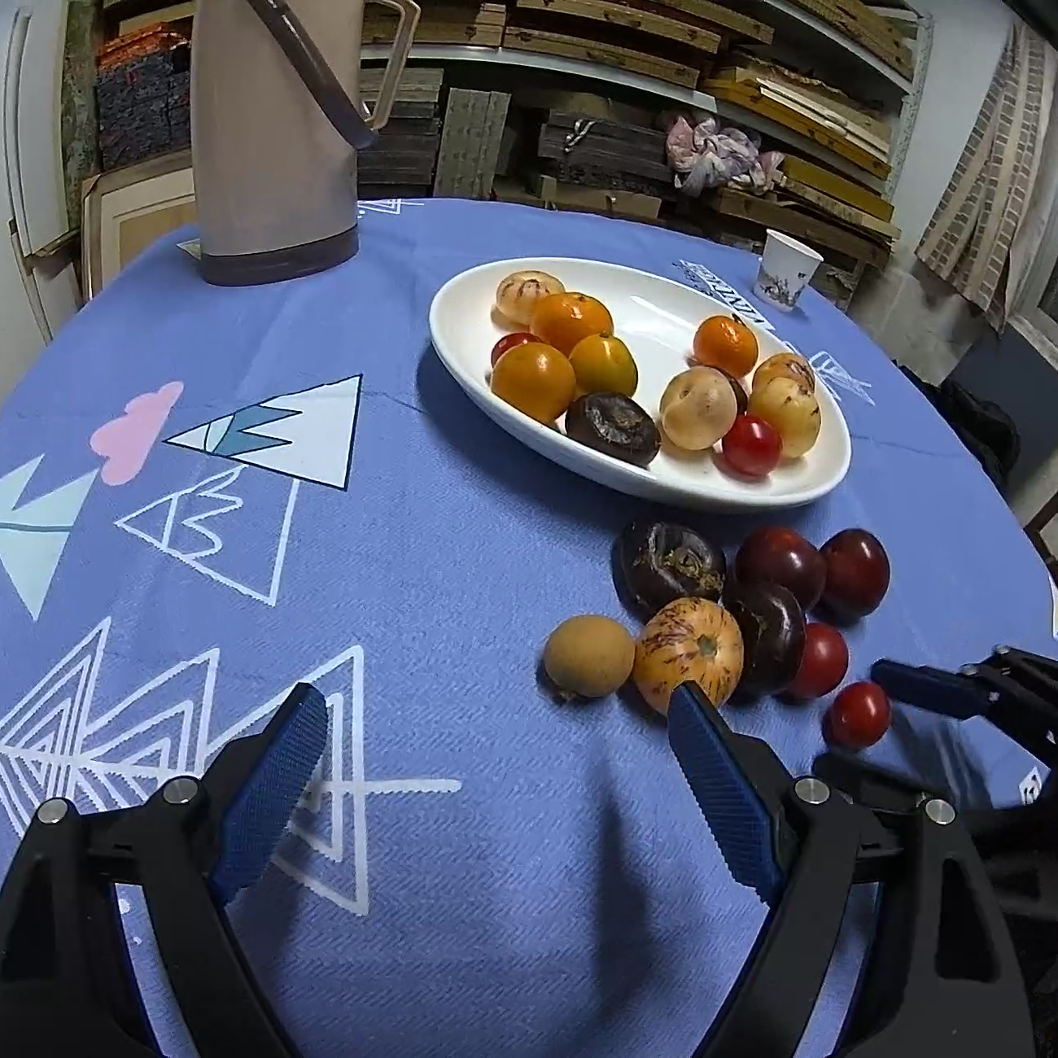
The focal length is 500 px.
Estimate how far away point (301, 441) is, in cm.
22.6
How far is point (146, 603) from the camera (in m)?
0.161
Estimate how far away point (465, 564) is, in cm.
19.3
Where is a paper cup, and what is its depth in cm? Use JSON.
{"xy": [788, 262], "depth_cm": 41.9}
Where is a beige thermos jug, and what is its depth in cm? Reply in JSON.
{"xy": [281, 152], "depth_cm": 26.9}
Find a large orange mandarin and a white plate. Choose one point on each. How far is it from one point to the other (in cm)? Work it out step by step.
Large orange mandarin: pixel (535, 380), depth ≈ 20.5 cm
White plate: pixel (657, 313), depth ≈ 33.9 cm
Offset across the image ≈ 15.3 cm
Depth offset = 33.9 - 20.5 = 13.4 cm
Distance = √(offset across the image² + depth offset²) = √(15.3² + 13.4²) = 20.3 cm
